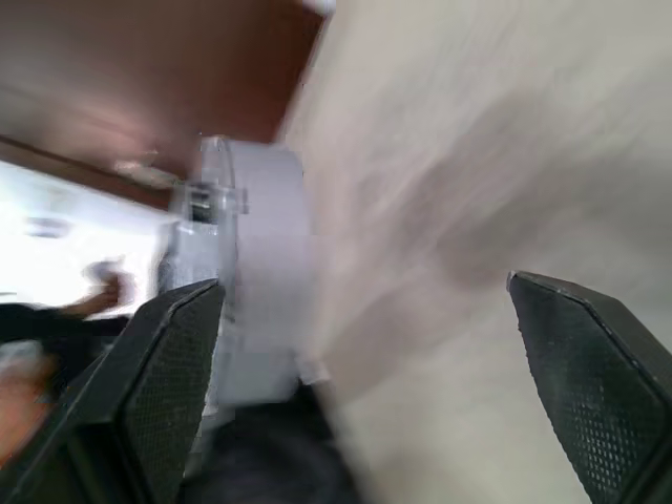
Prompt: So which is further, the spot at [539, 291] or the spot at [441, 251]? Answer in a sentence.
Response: I think the spot at [441, 251].

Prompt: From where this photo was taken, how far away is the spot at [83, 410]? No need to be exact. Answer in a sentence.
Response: I'd estimate 2 in.

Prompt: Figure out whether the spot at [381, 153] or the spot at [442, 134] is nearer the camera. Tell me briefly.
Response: The spot at [442, 134], it seems.

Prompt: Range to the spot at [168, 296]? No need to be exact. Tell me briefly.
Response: Around 3 in.

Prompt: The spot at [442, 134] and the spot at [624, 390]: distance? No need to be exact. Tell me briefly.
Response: About 10 in apart.

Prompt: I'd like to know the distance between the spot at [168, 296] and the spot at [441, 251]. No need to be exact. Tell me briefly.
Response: About 8 in apart.

